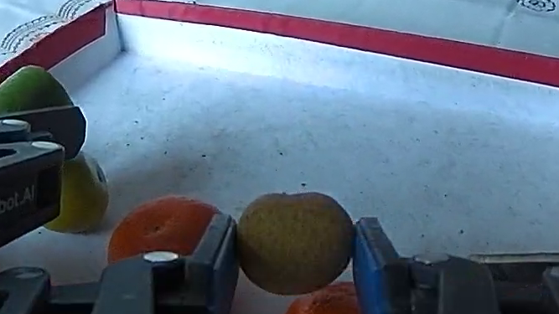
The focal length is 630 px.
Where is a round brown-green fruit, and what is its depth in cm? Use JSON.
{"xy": [296, 241], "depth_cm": 13.4}
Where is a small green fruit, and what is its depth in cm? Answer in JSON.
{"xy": [82, 177], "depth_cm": 22.5}
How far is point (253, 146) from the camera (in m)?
0.29
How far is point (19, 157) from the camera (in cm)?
13.3
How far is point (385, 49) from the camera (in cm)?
30.9
